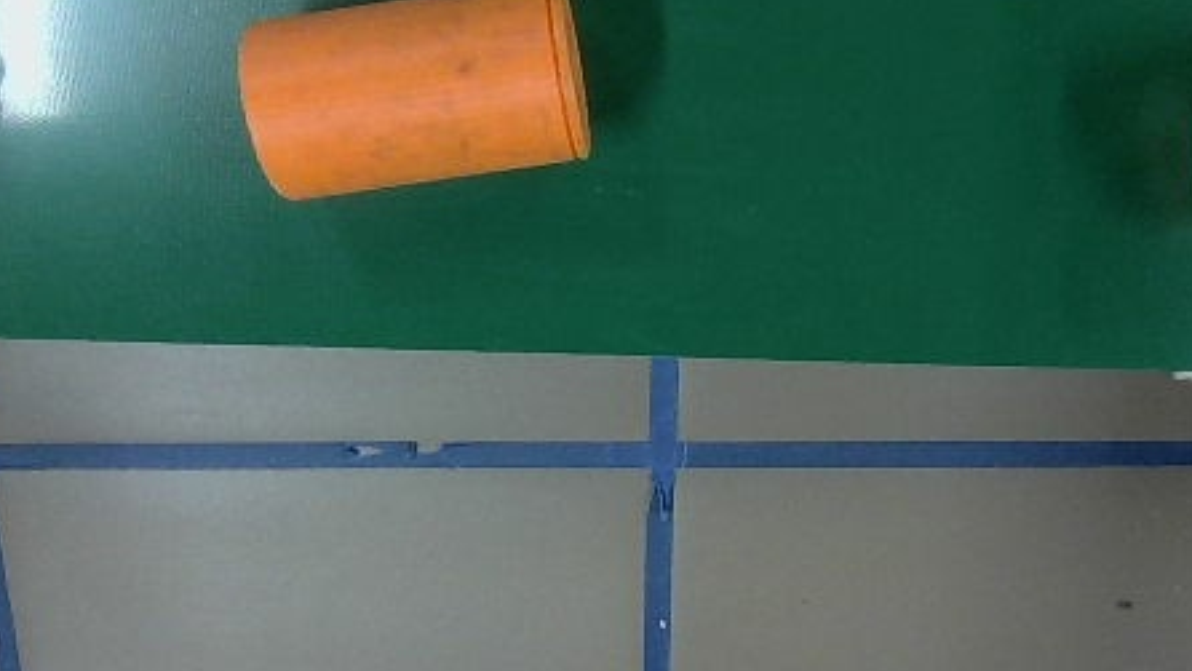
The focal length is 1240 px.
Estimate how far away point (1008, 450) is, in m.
0.45
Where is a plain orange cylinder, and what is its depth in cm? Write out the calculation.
Location: (458, 84)
Endpoints: (246, 115), (580, 66)
Size in pixels = √((580 − 246)² + (115 − 66)²) = 338 px
Physical size ≈ 8.2 cm
Depth = focal length × physical size / size in pixels = 1240 × 8.2 / 338 = 30.1 cm
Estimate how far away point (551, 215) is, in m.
0.35
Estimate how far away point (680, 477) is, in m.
0.45
